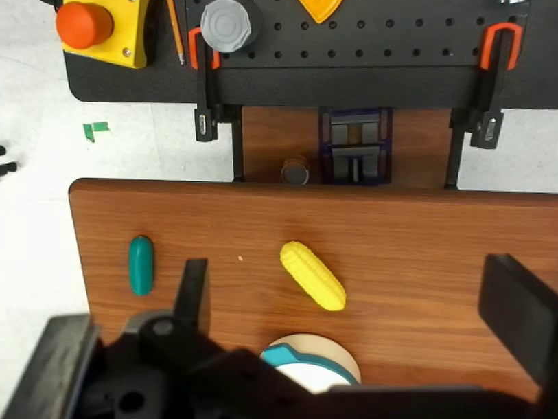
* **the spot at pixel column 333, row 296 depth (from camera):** 509 millimetres
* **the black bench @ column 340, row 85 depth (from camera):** 507 millimetres
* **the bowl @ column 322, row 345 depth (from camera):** 551 millimetres
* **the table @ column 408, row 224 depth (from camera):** 503 millimetres
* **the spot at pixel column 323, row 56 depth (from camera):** 493 millimetres
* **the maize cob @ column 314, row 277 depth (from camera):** 500 millimetres
